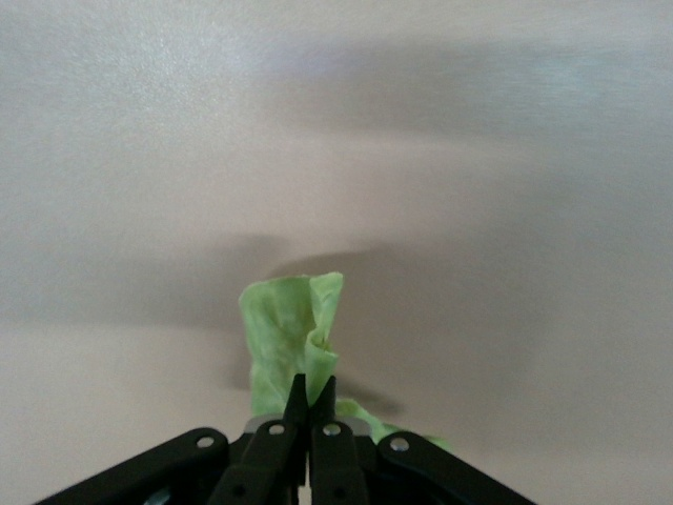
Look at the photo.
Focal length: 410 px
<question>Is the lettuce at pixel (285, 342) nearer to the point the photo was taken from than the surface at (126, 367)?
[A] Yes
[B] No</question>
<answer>A</answer>
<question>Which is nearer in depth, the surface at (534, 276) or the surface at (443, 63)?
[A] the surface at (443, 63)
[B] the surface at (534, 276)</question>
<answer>A</answer>
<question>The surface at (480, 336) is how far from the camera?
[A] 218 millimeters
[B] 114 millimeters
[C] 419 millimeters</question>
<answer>A</answer>
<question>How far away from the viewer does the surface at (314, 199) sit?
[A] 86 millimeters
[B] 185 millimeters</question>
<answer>B</answer>
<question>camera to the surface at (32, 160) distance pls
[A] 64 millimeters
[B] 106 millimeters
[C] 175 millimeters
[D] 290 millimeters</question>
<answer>C</answer>
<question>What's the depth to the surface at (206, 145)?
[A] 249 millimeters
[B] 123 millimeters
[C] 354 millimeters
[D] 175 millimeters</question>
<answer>D</answer>
